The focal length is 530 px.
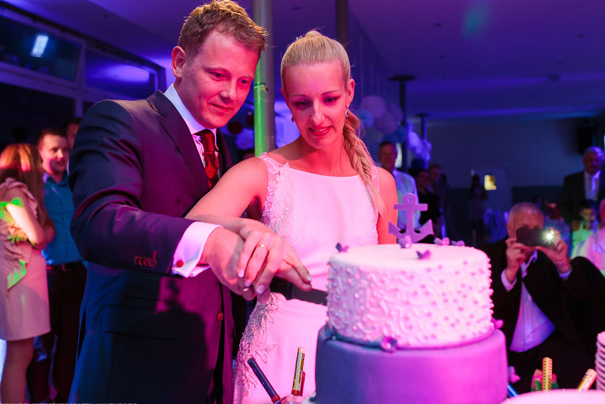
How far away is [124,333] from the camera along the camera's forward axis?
141cm

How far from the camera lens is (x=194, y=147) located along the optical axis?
1528 mm

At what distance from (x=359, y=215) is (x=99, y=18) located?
591 centimetres

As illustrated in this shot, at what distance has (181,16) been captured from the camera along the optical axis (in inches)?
247

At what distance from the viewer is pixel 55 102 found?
6.88 metres

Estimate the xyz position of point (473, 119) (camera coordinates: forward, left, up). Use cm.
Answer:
(1682, -541, 260)

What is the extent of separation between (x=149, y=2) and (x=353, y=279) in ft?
18.7

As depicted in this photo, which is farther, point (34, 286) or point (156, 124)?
point (34, 286)

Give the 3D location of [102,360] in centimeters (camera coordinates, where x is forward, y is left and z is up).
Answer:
(142, 53, -42)

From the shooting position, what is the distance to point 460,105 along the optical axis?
13.9 meters

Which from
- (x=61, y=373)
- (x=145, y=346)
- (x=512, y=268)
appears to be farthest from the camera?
(x=61, y=373)

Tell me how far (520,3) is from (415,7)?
1211 mm

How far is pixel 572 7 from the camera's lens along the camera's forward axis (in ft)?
20.9

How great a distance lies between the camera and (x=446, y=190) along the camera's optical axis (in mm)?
10549

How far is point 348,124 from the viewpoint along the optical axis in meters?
1.71

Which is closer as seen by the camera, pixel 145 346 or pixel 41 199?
pixel 145 346

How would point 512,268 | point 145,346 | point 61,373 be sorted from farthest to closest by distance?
point 61,373 → point 512,268 → point 145,346

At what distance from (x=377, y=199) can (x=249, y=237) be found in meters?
0.79

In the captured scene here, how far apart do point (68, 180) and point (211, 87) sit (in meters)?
0.47

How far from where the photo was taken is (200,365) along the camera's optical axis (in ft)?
4.88

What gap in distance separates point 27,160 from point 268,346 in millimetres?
2710

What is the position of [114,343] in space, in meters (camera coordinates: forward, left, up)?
(1.41, 0.50, -0.37)

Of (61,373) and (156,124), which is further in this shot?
(61,373)
